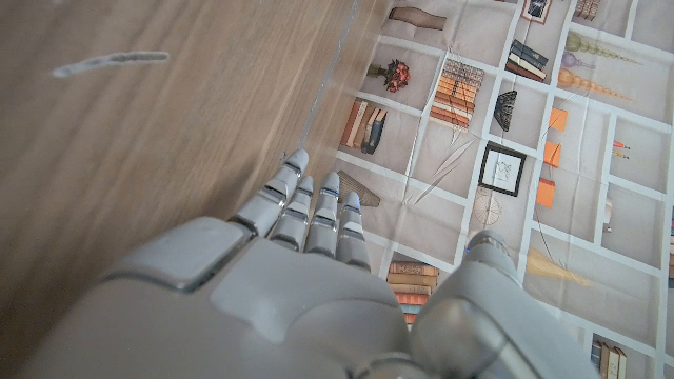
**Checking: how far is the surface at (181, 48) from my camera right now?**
~10.0 cm

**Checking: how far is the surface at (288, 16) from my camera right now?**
~17.5 cm

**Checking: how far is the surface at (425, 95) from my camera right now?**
~61.8 cm

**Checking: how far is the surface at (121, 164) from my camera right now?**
~9.1 cm

